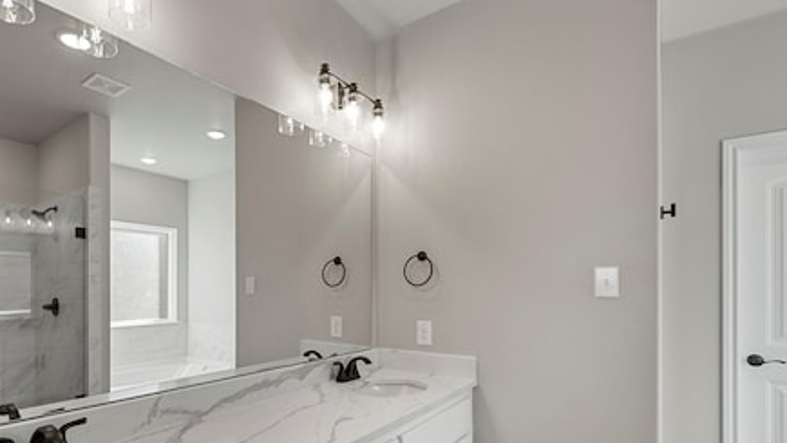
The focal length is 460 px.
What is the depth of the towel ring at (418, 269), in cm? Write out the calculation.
Edge pixels: (419, 250), (419, 288)
True size ≈ 18.9 cm
Apparent size = 288 − 250 = 38 px
Depth = focal length × true size / apparent size = 460 × 18.9 / 38 = 228.8 cm
